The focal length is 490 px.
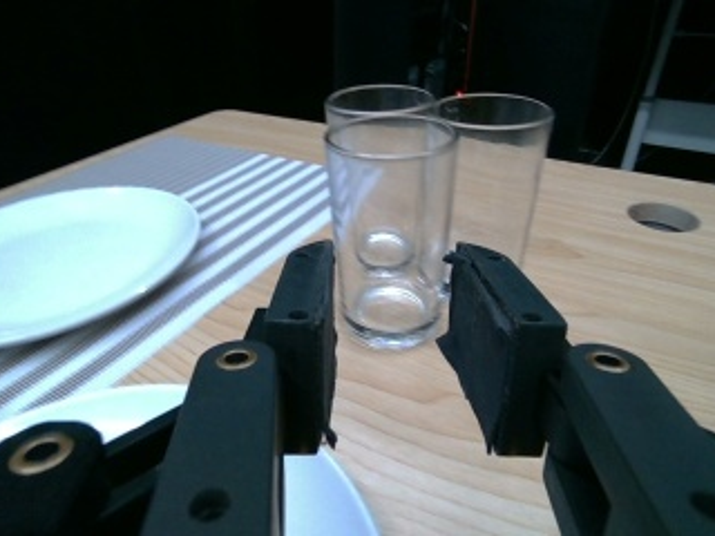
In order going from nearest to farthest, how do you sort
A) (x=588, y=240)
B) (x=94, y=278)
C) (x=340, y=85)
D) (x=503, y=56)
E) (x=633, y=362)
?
(x=633, y=362), (x=94, y=278), (x=588, y=240), (x=340, y=85), (x=503, y=56)

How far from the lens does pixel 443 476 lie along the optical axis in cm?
19.8

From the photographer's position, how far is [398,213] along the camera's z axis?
0.707ft

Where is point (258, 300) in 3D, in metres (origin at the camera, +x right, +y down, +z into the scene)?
(-0.062, 0.020, 0.303)

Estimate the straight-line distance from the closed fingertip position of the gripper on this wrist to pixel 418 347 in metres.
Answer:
0.16

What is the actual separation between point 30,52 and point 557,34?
1.44 m

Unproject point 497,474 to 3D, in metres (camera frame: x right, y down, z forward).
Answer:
(0.057, 0.085, 0.199)

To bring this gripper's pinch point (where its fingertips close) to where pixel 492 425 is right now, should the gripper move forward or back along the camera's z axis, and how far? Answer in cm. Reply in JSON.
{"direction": "back", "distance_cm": 2.8}

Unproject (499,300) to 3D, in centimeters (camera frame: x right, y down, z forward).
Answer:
(2.5, 0.6, 8.4)

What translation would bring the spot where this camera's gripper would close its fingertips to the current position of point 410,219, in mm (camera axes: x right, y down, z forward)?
(16, -30, 105)

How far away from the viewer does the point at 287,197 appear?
0.43 metres

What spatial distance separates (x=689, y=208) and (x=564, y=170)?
0.11 meters

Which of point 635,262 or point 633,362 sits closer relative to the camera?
point 633,362

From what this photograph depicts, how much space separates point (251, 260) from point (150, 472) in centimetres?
28.3

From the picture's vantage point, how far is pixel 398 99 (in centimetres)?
29.4

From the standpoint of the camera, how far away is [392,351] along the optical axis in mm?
261

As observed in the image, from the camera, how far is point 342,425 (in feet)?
0.73

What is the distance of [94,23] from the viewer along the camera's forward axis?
116.9 cm

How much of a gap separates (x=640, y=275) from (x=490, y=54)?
1768mm

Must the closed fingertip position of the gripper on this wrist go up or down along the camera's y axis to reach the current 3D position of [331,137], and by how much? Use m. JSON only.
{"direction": "up", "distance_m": 0.071}

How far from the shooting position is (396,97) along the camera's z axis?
0.969 ft

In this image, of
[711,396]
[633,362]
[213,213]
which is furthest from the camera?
[213,213]

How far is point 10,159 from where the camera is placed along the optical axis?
110.4 cm

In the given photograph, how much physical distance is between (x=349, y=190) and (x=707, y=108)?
1719 millimetres

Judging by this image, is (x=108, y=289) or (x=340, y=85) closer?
(x=108, y=289)

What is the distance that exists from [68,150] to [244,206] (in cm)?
104.1

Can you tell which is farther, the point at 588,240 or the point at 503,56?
the point at 503,56
